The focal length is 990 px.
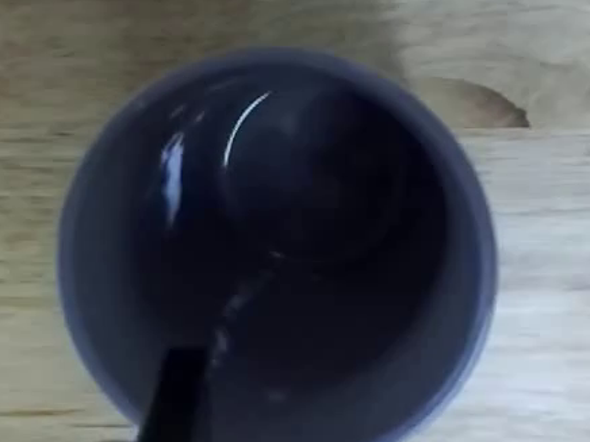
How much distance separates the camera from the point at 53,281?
0.329 meters

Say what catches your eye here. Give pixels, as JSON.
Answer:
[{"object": "mug", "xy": [306, 275]}]

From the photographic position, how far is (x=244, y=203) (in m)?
0.291

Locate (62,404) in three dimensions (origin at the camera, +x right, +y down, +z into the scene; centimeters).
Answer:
(-7.9, 6.3, 33.7)

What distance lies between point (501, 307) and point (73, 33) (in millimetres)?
159

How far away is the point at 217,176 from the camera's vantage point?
0.945 ft

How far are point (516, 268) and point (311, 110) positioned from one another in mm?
84

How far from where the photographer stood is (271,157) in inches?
11.31

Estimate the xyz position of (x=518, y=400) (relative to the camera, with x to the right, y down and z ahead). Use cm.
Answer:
(7.3, 5.9, 32.3)

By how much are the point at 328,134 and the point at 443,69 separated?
44 millimetres

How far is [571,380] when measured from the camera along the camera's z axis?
1.051 ft

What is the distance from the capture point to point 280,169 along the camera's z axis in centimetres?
28.8

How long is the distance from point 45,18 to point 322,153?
0.320 ft

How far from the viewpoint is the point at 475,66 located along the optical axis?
0.302 metres

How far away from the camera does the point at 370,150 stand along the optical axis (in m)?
0.288
